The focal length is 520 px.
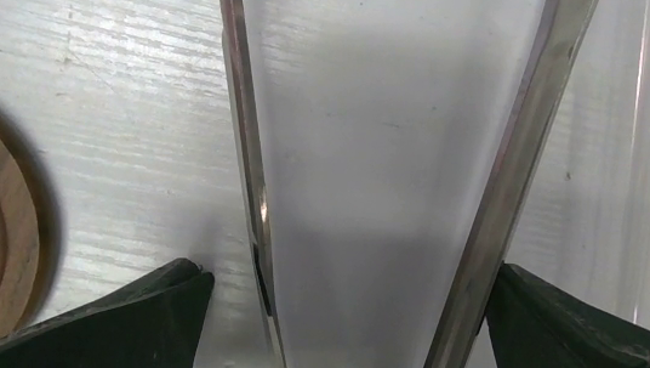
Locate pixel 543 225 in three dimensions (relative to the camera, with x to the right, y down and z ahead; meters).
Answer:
(0.066, 0.012, 0.154)

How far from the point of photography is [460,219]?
15.3 centimetres

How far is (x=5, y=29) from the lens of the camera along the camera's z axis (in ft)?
0.464

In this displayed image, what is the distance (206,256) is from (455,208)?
0.242 feet

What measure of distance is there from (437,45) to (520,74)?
26mm

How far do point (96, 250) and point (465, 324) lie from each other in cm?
11.1

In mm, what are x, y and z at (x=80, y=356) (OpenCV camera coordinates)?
(-39, 28, 84)

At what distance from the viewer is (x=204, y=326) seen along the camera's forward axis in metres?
0.155

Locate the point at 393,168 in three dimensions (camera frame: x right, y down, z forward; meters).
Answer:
(0.020, -0.004, 0.150)

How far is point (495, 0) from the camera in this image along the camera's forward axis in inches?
5.69

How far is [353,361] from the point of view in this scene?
0.158 meters

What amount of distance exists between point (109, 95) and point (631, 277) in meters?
0.163

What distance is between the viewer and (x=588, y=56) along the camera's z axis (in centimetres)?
14.7

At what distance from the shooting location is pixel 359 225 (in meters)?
0.152

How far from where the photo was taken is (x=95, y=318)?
0.098 m

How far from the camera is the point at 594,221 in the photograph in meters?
0.154

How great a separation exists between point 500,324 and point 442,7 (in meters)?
0.086

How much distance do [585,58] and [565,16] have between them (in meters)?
0.013
